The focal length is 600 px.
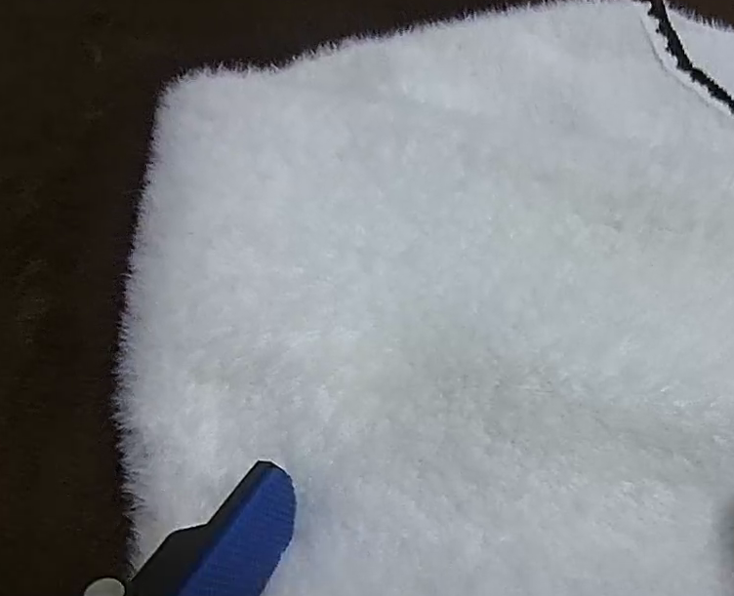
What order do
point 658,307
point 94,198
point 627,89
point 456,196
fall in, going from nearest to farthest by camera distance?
point 658,307, point 456,196, point 627,89, point 94,198

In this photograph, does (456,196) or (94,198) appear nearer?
(456,196)

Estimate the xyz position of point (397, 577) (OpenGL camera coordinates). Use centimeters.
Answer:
(0.4, -5.3, -10.7)

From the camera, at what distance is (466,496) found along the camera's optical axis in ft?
0.376

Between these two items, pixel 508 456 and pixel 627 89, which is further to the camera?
pixel 627 89

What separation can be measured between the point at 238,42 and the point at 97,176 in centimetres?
10.0

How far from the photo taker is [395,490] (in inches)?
4.64

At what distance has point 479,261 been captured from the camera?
14.5 centimetres

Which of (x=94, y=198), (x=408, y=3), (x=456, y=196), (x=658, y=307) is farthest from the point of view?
(x=408, y=3)

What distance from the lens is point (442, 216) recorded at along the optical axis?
0.503 ft

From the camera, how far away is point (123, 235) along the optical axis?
0.688 feet

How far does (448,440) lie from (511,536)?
0.080 ft

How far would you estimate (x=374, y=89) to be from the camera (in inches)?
7.92

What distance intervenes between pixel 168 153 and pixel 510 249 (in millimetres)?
106

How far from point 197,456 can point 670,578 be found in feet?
0.337

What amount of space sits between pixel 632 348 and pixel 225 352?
95 mm

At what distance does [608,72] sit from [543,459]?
0.155 meters

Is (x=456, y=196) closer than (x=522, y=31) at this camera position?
Yes

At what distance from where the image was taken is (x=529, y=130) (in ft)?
0.590

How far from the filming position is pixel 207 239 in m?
0.154

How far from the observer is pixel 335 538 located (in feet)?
0.373

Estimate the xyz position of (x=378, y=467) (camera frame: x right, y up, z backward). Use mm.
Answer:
(1, -35, -121)

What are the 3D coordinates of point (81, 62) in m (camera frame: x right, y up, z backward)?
(-0.178, 0.134, -0.310)
